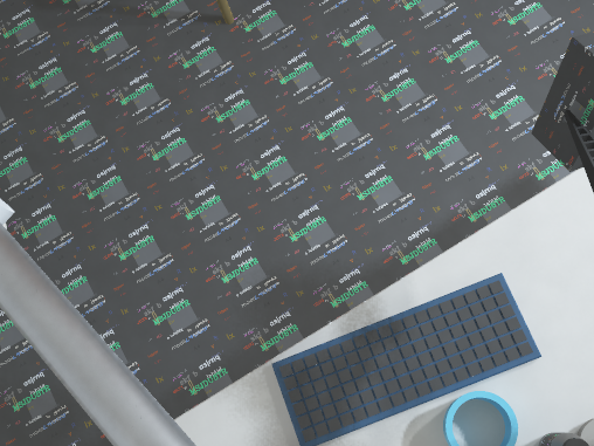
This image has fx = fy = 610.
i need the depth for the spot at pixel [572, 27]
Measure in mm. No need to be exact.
1724
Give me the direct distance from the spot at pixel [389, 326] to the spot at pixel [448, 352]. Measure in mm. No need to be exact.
90
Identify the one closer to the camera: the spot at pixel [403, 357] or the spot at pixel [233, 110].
spot at pixel [403, 357]
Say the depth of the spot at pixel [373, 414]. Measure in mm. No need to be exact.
825
